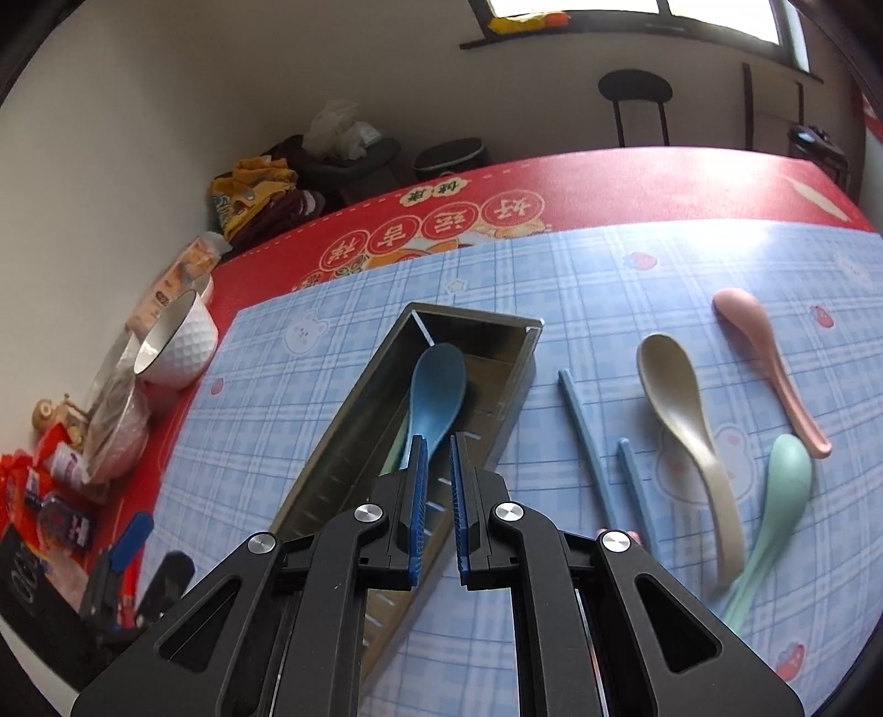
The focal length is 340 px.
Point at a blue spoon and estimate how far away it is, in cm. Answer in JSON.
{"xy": [440, 372], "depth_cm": 21.8}
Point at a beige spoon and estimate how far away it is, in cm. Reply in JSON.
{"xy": [666, 372], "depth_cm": 16.2}
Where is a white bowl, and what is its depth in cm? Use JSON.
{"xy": [176, 352], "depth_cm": 33.3}
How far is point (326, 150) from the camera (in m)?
0.846
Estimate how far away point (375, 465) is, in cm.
21.5
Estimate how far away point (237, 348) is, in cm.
37.9
